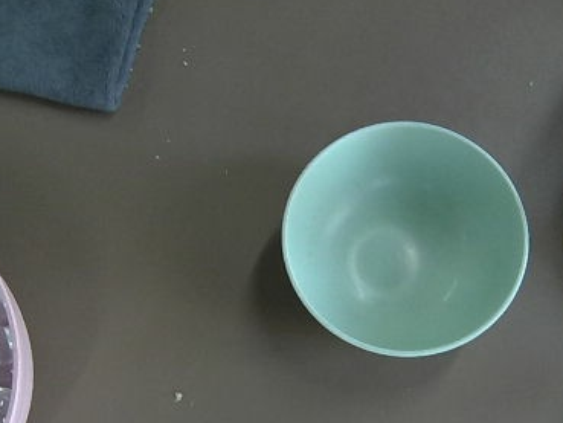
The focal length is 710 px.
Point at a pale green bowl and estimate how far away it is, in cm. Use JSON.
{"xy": [406, 237], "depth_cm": 43.2}
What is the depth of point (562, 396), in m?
0.424
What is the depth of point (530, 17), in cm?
46.6
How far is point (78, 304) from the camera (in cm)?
44.5
